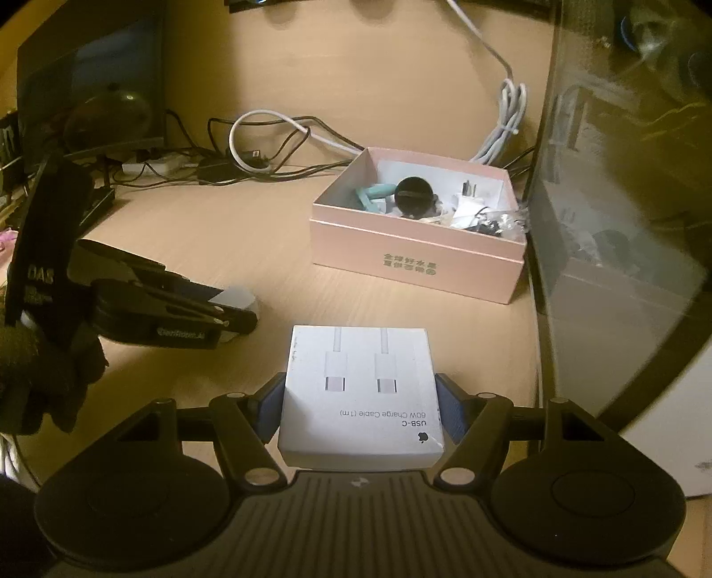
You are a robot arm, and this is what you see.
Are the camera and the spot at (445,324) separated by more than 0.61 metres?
No
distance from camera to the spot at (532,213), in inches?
Roughly 13.6 inches.
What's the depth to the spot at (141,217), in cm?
Roughly 43.6 centimetres.
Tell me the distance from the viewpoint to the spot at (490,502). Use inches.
The spot at (490,502) sits about 1.9 inches away.
